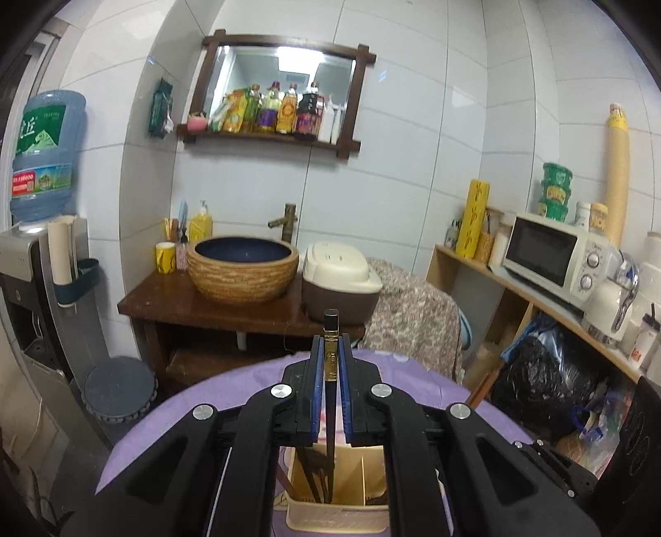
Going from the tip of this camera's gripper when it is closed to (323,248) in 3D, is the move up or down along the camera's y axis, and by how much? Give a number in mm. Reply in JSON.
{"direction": "up", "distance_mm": 122}

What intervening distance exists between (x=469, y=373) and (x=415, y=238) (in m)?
0.712

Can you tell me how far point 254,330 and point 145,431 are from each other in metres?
0.429

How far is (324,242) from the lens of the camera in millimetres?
871

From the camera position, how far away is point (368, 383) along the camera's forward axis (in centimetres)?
8.7

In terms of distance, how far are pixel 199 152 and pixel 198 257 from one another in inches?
21.48

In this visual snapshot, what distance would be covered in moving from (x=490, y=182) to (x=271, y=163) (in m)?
1.060

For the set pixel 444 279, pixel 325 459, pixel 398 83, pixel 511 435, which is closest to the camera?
pixel 325 459

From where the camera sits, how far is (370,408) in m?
0.076

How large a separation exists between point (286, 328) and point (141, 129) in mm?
795

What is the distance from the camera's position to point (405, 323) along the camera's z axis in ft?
2.476

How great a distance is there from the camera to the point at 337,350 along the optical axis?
11.5cm

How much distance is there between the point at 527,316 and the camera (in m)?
0.648

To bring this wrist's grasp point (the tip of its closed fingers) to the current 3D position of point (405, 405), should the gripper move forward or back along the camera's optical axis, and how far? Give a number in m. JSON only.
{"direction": "back", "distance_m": 0.060}

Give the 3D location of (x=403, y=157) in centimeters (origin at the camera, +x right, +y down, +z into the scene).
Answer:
(33.0, -54.9, 103.1)

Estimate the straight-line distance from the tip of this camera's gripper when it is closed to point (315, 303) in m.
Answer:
0.567

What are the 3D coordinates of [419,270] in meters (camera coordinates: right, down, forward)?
(0.455, -0.035, 1.259)

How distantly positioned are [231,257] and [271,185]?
1.126ft

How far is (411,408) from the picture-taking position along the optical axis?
0.069 metres

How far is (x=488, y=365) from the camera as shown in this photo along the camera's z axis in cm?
90.8

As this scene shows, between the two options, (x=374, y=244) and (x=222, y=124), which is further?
(x=374, y=244)

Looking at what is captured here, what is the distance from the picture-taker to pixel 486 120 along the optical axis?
0.996 meters

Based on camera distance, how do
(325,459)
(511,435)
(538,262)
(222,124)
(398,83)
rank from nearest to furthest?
(325,459), (511,435), (538,262), (222,124), (398,83)

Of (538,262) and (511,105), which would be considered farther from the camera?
(511,105)

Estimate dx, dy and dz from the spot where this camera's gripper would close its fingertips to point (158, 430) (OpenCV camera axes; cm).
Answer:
(-27.6, 21.0, 14.9)

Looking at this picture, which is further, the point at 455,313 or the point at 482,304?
the point at 482,304

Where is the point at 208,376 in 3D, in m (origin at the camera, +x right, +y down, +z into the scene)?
(-0.426, 0.343, 0.762)
